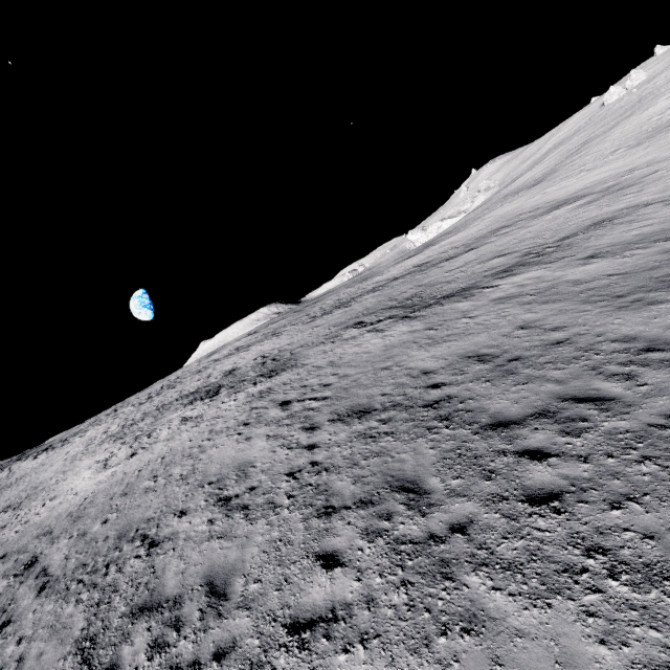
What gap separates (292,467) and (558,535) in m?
6.39

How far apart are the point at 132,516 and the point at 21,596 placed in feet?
10.1

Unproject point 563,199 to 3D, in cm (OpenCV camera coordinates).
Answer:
(2180, -1292, 3192)

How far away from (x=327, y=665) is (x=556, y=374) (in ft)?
24.4

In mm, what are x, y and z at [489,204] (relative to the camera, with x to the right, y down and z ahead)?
(27296, -23040, 59219)

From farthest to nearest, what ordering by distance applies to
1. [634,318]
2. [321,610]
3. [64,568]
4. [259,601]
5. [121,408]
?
1. [121,408]
2. [64,568]
3. [634,318]
4. [259,601]
5. [321,610]

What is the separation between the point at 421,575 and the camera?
489 cm

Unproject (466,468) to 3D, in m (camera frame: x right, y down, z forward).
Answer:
(2.54, 2.58, 6.48)

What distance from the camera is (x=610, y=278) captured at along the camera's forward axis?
12203mm

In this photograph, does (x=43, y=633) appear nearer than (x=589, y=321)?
Yes

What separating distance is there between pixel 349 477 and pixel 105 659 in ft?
17.7

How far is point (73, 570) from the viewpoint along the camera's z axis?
9547mm

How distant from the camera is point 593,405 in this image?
21.8ft

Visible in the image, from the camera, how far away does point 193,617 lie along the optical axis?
600 centimetres

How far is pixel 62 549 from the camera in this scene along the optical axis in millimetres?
11352

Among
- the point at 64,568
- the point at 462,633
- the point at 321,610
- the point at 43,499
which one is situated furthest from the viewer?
the point at 43,499

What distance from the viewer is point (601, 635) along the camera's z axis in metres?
3.49

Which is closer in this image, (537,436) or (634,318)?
(537,436)

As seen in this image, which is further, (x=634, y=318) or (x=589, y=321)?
(x=589, y=321)

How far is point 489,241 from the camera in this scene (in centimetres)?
3089

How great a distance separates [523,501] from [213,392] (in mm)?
23565

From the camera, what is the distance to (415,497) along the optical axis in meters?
6.32

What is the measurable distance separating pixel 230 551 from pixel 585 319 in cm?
1143
